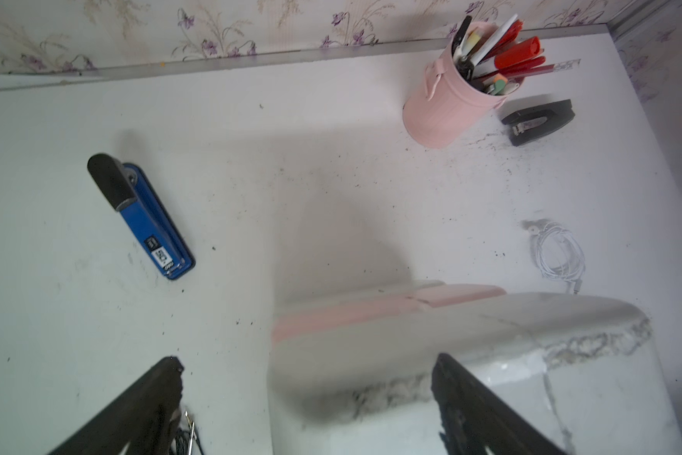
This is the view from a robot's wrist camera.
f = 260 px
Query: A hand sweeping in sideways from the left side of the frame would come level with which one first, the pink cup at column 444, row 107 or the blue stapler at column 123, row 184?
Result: the blue stapler
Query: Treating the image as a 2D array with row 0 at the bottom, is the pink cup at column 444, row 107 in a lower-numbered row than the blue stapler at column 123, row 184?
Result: no
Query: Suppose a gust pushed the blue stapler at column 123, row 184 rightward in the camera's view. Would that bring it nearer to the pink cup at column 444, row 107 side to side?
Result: yes
